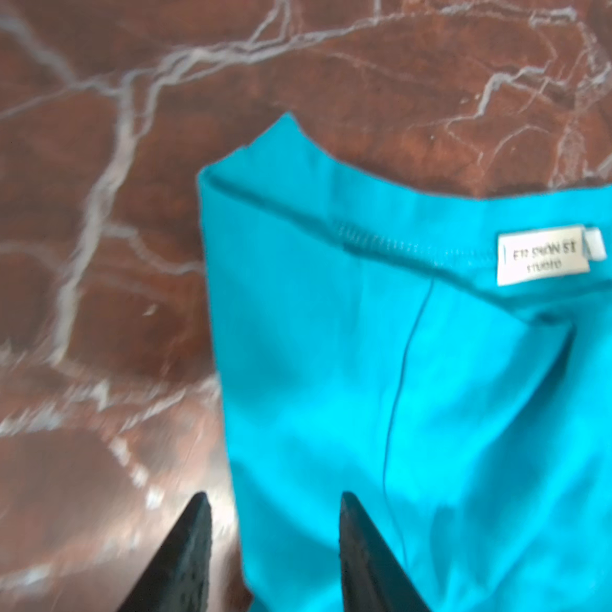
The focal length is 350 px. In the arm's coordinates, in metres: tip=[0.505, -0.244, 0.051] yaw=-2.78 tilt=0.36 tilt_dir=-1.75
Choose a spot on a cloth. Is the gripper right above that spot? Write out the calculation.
Cloth: pixel (508, 415)
Spot straight below the gripper: (255, 456)
Offset right in the image ≈ 0.094 m
Offset up in the image ≈ 0.009 m
Image right, in the arm's axes = (cos(yaw), sin(yaw)) = (cos(-2.78), sin(-2.78)) = (-0.935, -0.354)
Image up, in the arm's axes = (-sin(yaw), cos(yaw)) = (0.354, -0.935)
Move = offset right × image right + offset up × image up = 0.094 × (-0.935, -0.354) + 0.009 × (0.354, -0.935) = (-0.085, -0.042) m
Goal = tip + move = (0.505, -0.244) + (-0.085, -0.042) = (0.420, -0.286) m
Distance to move = √((-0.085)² + (-0.042)²) = 0.095 m
Lined up (within 0.02 m)? 0.095 ≥ 0.02, so no
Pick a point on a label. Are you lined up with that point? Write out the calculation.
Label: pixel (543, 253)
Spot straight below the gripper: (255, 456)
Offset right in the image ≈ 0.111 m
Offset up in the image ≈ 0.065 m
Image right, in the arm's axes = (cos(yaw), sin(yaw)) = (cos(-2.78), sin(-2.78)) = (-0.935, -0.354)
Image up, in the arm's axes = (-sin(yaw), cos(yaw)) = (0.354, -0.935)
Move = offset right × image right + offset up × image up = 0.111 × (-0.935, -0.354) + 0.065 × (0.354, -0.935) = (-0.081, -0.100) m
Goal = tip + move = (0.505, -0.244) + (-0.081, -0.100) = (0.424, -0.344) m
Distance to move = √((-0.081)² + (-0.100)²) = 0.129 m
Lined up (within 0.02 m)? 0.129 ≥ 0.02, so no
